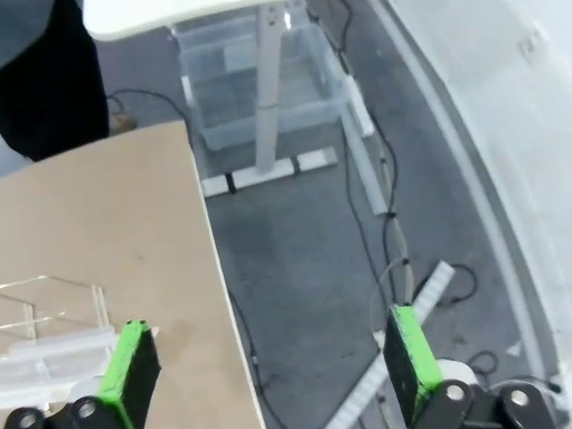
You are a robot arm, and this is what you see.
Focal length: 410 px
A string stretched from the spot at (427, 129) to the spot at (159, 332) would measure 1557 millimeters.
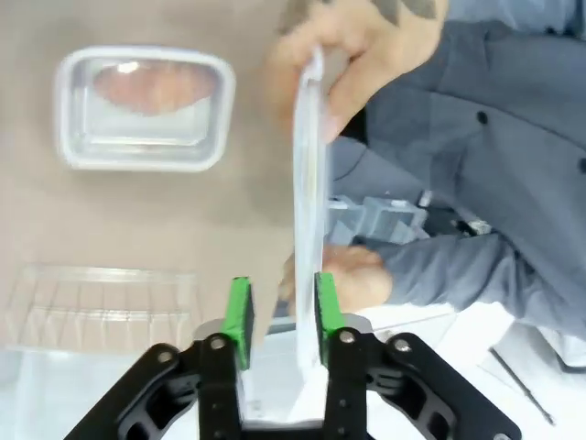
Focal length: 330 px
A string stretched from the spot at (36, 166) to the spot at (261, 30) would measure 339 millimeters.
